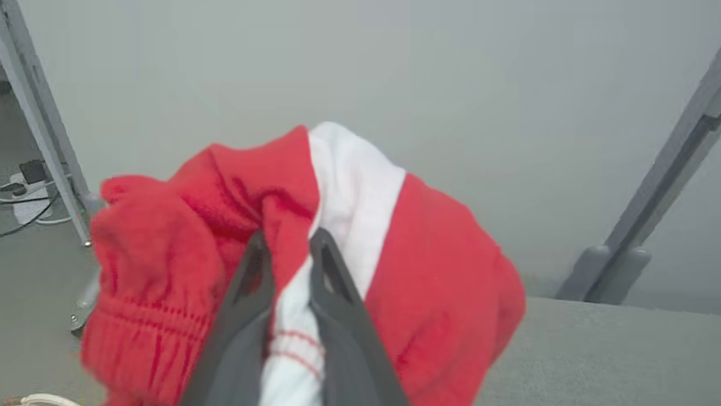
Which is nearer to us in this shot, the spot at (30, 14) or the spot at (9, 262)?
=> The spot at (30, 14).
Compute the depth of the spot at (242, 142) in camera coordinates.
=> 70.6 cm.
In this picture, how far from the camera is the spot at (544, 271)?
=> 83.3 cm.
Please tell me the depth of the spot at (537, 133) as seen from the camera.
=> 66.4 cm.
which is deeper the spot at (551, 316) or the spot at (80, 98)
=> The spot at (80, 98).
Estimate, in the real 3D scene, the distance from the spot at (544, 271) to the spot at (537, 133).
=> 29.9 cm.
